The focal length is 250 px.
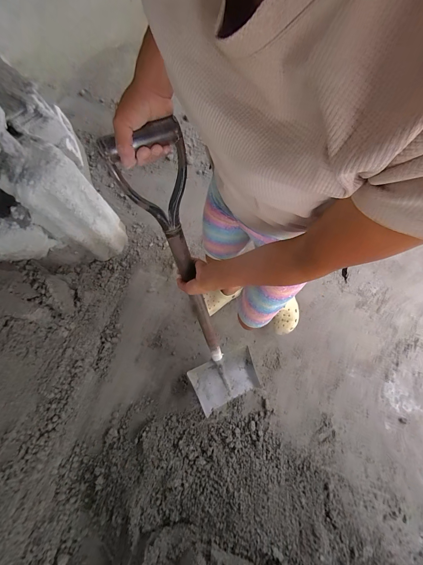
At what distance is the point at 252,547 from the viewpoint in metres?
0.799

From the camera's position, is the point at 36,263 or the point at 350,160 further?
the point at 36,263

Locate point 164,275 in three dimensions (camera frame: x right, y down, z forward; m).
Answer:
(-0.225, -0.033, 1.209)

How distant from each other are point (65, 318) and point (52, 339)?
3.41 inches

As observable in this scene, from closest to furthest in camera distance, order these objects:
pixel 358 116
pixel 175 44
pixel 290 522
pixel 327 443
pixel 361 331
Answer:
1. pixel 358 116
2. pixel 175 44
3. pixel 290 522
4. pixel 327 443
5. pixel 361 331

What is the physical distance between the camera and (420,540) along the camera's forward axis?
94.2cm

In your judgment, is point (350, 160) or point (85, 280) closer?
point (350, 160)

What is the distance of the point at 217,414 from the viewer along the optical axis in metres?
1.048

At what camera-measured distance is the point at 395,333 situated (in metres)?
1.129

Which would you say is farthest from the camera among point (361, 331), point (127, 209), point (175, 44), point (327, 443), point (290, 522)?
point (127, 209)

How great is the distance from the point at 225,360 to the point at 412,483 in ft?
2.963

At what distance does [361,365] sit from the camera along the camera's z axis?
1083 millimetres

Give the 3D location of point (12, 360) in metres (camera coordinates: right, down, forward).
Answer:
(-0.700, 0.274, 0.881)

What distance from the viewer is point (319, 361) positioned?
109.4 centimetres

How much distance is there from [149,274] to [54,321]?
1.434 feet

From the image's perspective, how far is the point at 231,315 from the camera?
3.785 ft

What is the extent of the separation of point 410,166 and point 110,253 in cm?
119.1

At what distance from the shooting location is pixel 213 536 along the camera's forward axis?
0.831 meters

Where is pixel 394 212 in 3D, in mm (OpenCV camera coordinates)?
(113, -43, 154)

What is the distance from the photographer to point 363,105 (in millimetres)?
116

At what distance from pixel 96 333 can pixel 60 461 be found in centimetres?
49.8

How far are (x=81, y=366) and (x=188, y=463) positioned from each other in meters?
0.560
